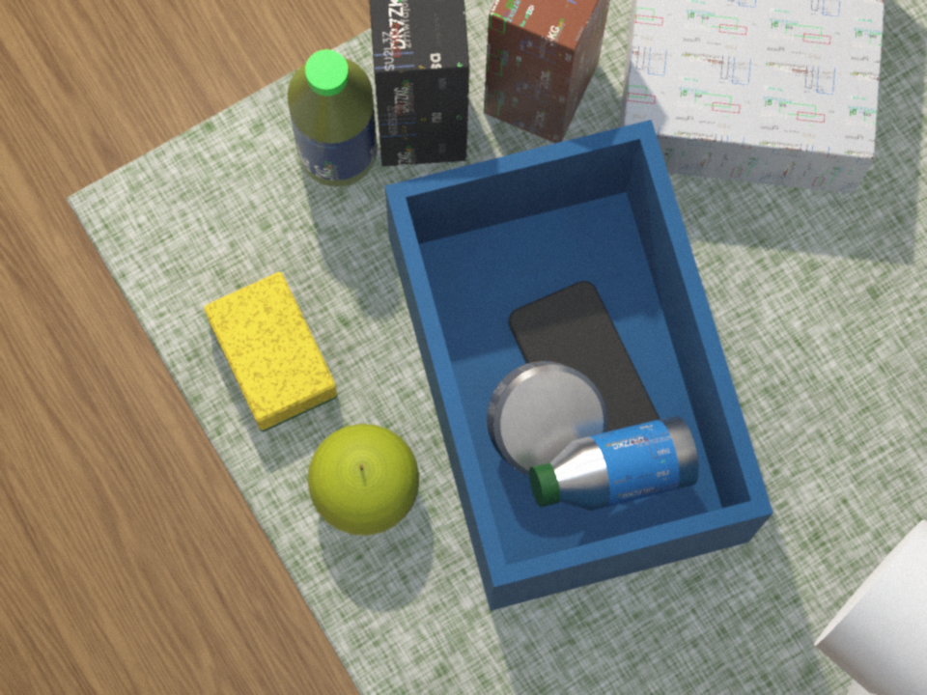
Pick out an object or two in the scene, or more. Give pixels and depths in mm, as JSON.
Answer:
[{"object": "can", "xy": [543, 413], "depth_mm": 1520}, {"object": "sponge", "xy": [271, 351], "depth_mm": 1554}]

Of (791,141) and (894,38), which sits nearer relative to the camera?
(791,141)

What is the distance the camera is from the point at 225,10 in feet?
8.040

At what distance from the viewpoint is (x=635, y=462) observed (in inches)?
58.47

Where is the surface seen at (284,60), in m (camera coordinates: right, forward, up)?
(-0.209, 2.435, 0.335)

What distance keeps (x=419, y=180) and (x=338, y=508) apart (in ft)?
0.797

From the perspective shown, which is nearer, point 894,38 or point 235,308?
point 235,308

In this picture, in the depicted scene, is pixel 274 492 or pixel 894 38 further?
pixel 894 38

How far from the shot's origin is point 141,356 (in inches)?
92.17

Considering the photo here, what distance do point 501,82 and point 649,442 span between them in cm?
29.7

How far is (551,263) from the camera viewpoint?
161.1cm

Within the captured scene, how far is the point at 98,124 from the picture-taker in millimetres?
2412

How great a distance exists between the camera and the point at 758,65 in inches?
61.93

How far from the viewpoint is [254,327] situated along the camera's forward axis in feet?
5.115

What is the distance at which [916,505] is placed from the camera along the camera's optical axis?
156.8 centimetres

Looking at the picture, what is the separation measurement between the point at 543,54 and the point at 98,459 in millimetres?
999

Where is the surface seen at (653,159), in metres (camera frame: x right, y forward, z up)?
(0.137, 1.510, 0.136)

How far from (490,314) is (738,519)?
0.895 feet
